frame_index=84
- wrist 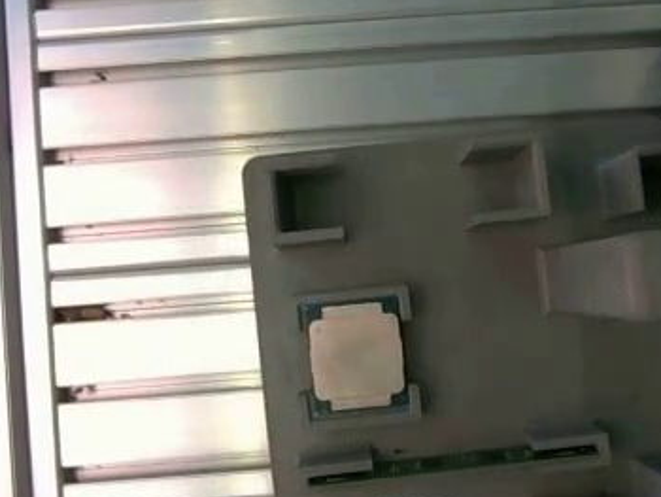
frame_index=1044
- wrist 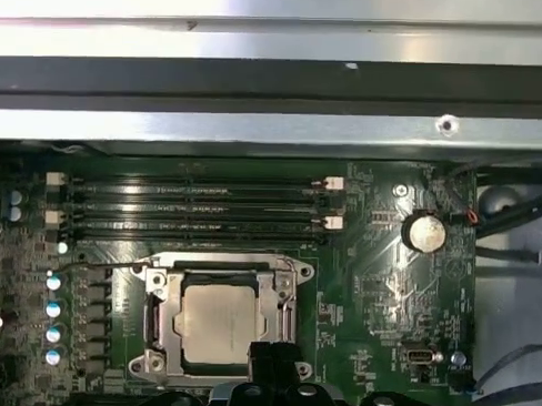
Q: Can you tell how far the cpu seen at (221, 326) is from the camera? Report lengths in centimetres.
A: 24.3 cm
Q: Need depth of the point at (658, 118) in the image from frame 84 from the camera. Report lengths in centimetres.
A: 37.4 cm
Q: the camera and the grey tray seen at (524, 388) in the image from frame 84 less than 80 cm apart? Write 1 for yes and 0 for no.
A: 1
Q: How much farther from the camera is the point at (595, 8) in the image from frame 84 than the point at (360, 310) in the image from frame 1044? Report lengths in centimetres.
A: 12.1 cm
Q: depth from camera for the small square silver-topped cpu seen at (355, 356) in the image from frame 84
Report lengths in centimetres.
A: 35.1 cm
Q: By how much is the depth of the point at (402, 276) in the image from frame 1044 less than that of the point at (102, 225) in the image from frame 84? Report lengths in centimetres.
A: 12.4 cm
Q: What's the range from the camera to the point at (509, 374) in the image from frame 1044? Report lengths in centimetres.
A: 27.6 cm
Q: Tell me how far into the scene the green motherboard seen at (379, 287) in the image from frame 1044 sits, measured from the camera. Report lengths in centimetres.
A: 25.6 cm
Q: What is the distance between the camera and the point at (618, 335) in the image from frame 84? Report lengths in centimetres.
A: 36.4 cm
